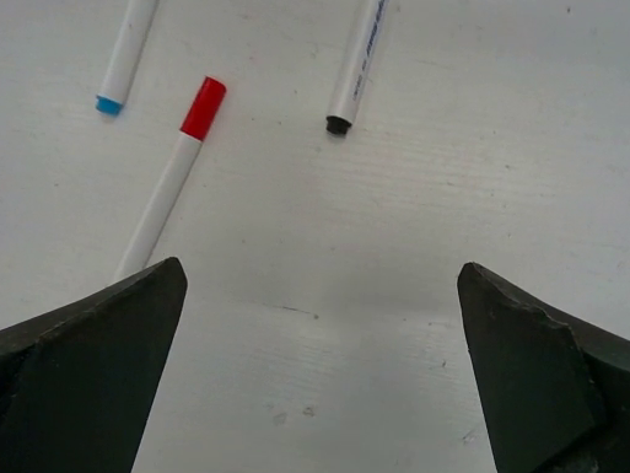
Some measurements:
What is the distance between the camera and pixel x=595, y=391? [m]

Somewhere near 0.070 m.

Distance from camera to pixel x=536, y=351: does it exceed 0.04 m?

yes

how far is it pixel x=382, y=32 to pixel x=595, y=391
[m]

The distance is about 0.205 m.

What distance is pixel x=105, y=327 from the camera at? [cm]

About 10.3 cm.

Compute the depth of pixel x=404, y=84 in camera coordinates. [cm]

It's 23.3 cm away.

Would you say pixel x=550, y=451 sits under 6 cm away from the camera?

no

